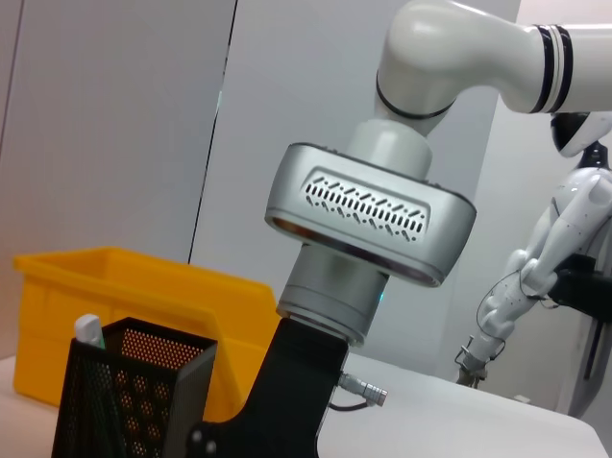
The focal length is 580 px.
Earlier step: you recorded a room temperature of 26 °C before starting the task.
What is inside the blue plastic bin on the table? The bin is yellow, not blue; its contents aren't visible.
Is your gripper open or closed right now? Can't tell; its fingers aren't clearly visible.
farther from camera: point (224,162) or point (156,404)? Point (224,162)
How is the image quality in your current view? The scene is brightly lit, but the picture is a little soft and grainy.
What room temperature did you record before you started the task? I recorded a room temperature of 26 °C.
